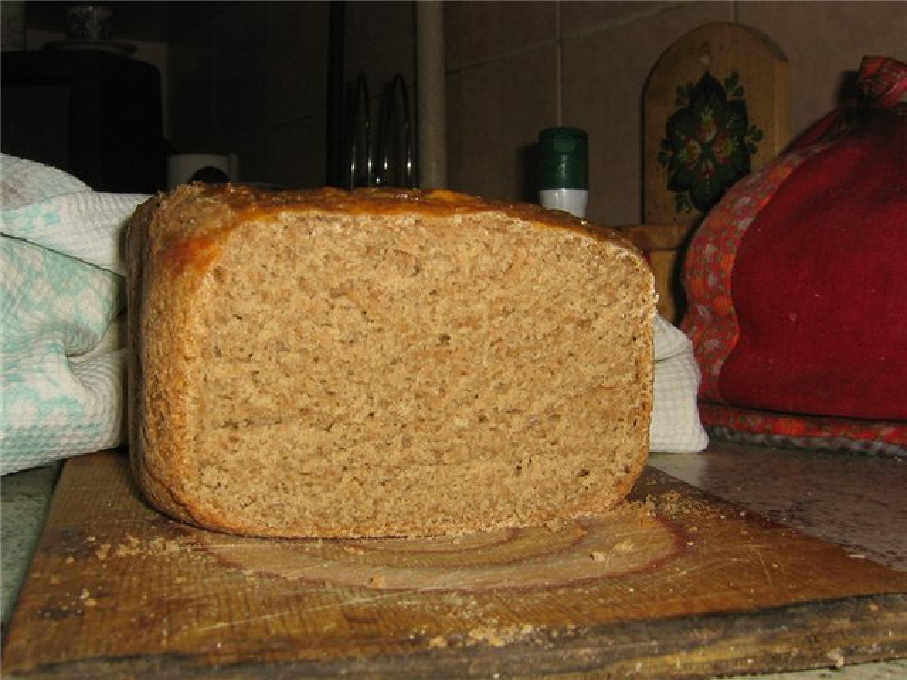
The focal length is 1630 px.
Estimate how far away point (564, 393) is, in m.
0.55
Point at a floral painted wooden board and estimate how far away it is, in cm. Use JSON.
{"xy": [710, 118], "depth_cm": 82.1}
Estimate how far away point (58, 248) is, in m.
0.59
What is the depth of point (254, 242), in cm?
51.0
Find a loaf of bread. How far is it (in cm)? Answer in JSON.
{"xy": [384, 363], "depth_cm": 52.7}
